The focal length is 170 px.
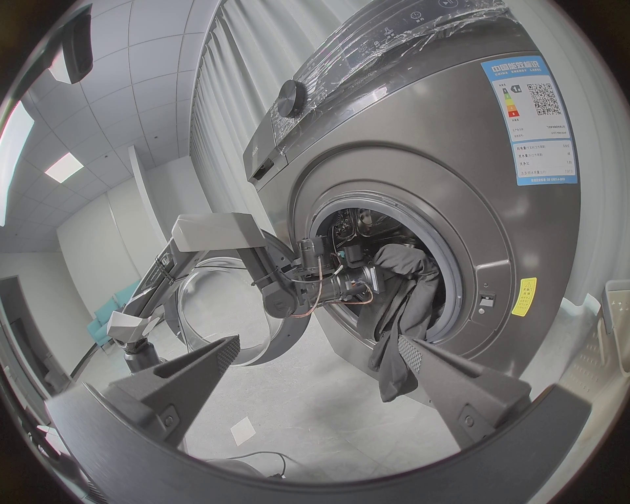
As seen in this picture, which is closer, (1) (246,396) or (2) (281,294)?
(2) (281,294)

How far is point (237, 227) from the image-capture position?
24.3 cm

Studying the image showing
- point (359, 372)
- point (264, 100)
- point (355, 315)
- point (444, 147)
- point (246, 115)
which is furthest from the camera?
point (246, 115)

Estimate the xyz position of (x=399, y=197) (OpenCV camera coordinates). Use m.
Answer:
(0.104, -0.067, 0.192)

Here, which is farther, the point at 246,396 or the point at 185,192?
the point at 185,192

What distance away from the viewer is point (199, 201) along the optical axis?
3.39 meters

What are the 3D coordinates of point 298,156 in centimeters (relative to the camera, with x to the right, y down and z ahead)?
(-2.9, -16.4, 26.9)

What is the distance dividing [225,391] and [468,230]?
3.517 ft

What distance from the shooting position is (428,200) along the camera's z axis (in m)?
0.17

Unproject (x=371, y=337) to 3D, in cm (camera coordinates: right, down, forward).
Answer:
(13.8, 20.8, 37.6)

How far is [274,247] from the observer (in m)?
0.41

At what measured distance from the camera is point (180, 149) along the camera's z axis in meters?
2.78

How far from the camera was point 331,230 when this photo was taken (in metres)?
0.39

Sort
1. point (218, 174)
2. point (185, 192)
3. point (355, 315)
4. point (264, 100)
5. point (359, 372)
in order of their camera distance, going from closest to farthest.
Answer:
1. point (355, 315)
2. point (359, 372)
3. point (264, 100)
4. point (218, 174)
5. point (185, 192)

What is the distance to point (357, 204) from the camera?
0.24 m

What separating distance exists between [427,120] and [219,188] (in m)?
2.94

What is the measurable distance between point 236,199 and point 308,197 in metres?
2.09

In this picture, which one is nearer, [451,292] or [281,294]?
[451,292]

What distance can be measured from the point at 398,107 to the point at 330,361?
2.700ft

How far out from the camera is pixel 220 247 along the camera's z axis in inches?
9.23

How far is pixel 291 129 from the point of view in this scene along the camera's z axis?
234 mm

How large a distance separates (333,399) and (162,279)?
25.37 inches

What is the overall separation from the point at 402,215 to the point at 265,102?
4.094 ft
